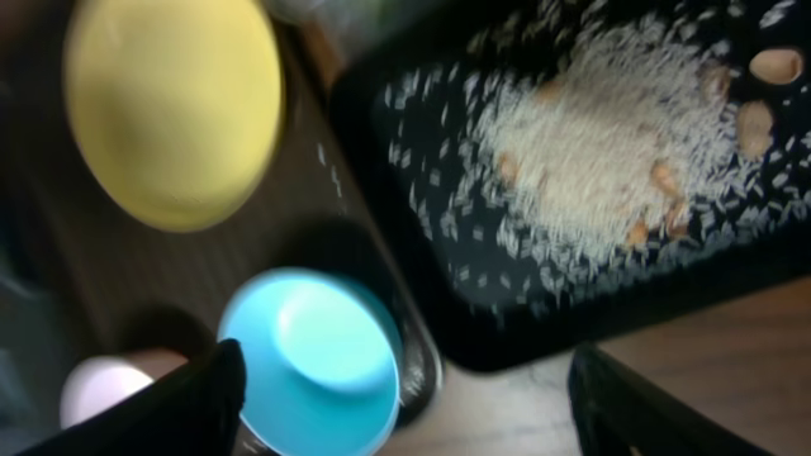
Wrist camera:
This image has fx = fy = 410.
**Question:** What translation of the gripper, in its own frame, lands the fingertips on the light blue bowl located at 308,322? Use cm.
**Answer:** left 6.7, down 11.1, forward 16.3

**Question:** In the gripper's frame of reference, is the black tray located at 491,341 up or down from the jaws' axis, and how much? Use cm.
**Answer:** down 9.9

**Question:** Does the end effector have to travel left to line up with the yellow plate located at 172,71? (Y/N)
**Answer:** Y.

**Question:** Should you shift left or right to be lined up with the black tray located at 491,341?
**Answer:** right

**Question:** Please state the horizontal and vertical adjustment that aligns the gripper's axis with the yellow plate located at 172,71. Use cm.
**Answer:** left 16.8, up 5.0

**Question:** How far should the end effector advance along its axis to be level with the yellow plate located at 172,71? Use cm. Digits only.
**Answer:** 24.4

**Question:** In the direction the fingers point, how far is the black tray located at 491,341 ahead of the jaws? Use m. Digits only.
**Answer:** 0.130

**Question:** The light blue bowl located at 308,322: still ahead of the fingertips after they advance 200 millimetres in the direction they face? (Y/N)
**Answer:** N.

